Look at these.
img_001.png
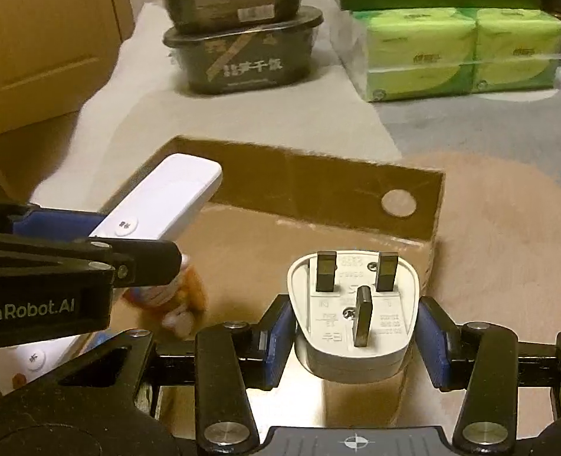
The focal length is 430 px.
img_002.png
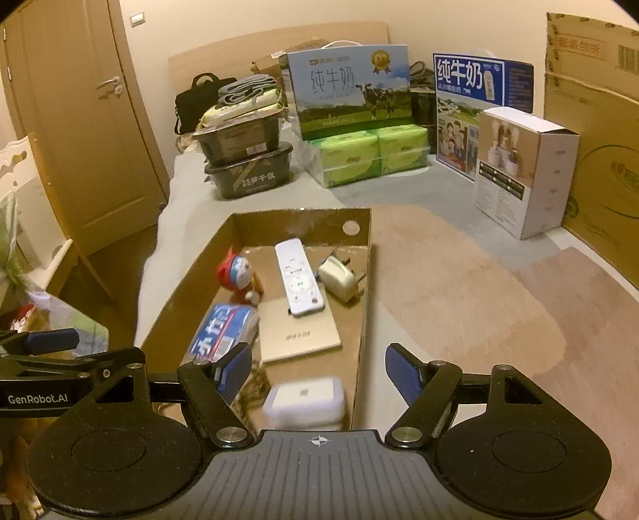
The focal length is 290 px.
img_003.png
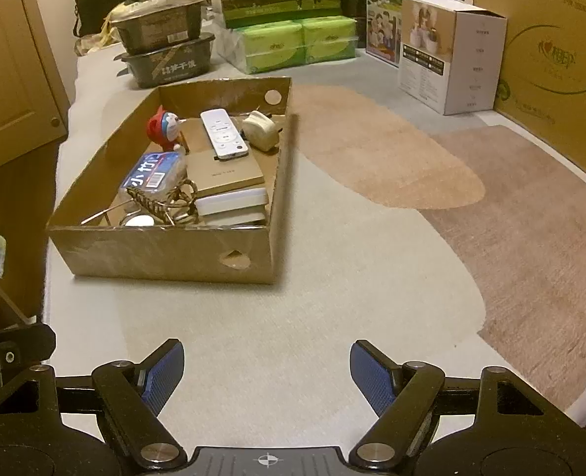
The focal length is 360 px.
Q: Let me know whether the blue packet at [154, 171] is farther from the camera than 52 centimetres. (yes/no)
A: No.
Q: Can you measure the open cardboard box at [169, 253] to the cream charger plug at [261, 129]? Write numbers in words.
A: Twenty-two centimetres.
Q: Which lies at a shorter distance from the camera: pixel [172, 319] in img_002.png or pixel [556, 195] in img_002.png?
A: Pixel [172, 319] in img_002.png.
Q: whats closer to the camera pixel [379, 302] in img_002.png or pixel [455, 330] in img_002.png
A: Pixel [455, 330] in img_002.png.
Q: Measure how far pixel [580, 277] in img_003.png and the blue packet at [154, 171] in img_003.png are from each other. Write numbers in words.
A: Forty-nine centimetres.
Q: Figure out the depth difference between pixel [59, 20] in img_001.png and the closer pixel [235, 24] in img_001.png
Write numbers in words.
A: Ninety-nine centimetres.
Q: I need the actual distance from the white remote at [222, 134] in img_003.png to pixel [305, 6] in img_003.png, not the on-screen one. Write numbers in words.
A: Forty-six centimetres.
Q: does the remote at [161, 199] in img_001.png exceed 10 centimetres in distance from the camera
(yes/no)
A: Yes.
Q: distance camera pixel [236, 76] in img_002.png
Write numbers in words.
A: One hundred thirty-one centimetres.
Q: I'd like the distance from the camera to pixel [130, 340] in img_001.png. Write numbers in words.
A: Nine centimetres.
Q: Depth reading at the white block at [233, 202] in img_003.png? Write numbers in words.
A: Thirty-two centimetres.
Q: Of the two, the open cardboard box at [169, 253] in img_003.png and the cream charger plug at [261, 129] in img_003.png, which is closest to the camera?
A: The open cardboard box.
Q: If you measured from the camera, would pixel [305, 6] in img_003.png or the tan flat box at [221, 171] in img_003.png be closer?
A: The tan flat box at [221, 171] in img_003.png.
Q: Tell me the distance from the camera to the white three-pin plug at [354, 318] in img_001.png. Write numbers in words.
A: Thirteen centimetres.
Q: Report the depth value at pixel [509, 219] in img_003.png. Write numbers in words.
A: Thirty-seven centimetres.
